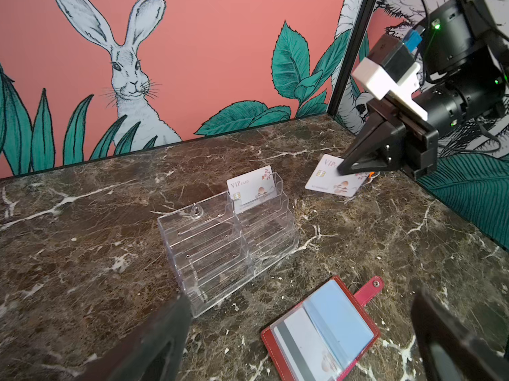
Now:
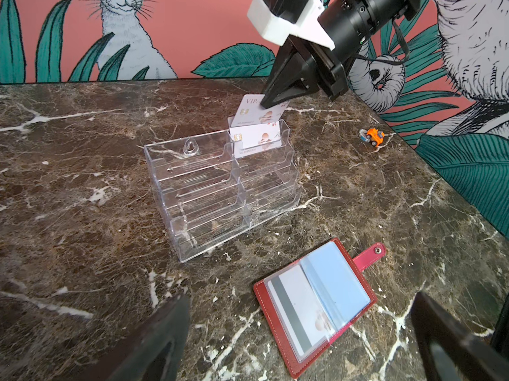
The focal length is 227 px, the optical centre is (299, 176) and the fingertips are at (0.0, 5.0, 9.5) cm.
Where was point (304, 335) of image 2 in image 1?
[311, 377]
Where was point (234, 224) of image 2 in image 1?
[240, 274]
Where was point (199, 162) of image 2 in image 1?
[204, 223]
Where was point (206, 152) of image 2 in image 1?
[210, 213]
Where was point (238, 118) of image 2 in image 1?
[237, 178]
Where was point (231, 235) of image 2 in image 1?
[238, 285]
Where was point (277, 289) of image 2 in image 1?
[283, 333]
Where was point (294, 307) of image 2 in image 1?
[300, 350]
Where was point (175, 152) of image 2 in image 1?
[183, 213]
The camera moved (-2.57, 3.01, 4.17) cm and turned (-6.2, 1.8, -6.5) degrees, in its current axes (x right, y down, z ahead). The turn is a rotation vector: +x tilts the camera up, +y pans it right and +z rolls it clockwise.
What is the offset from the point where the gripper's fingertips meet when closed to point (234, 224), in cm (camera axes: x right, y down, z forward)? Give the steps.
Match in image 1: (240, 274)
Lens distortion: small, but non-square pixels can throw off triangulation
Estimated depth: about 33.9 cm
Right of the camera: about -9.6 cm
Down from the camera: about 6.8 cm
Offset = (right, down, depth) - fingertips = (-9.6, 6.8, 33.9) - (0.0, 5.0, 9.5) = (-9.6, 1.8, 24.4) cm
Would the fingertips close on that exact spot? no
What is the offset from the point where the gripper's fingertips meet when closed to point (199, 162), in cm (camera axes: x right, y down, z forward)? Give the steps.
Match in image 1: (204, 223)
Lens distortion: small, but non-square pixels can throw off triangulation
Estimated depth: about 29.7 cm
Right of the camera = (x - centre x) * depth / focal length = (199 - 299) * 29.7 / 227 = -13.1 cm
Down from the camera = (y - centre y) * depth / focal length = (162 - 176) * 29.7 / 227 = -1.8 cm
Offset = (right, down, depth) - fingertips = (-13.1, -1.8, 29.7) - (0.0, 5.0, 9.5) = (-13.1, -6.8, 20.2) cm
Would the fingertips close on that exact spot? no
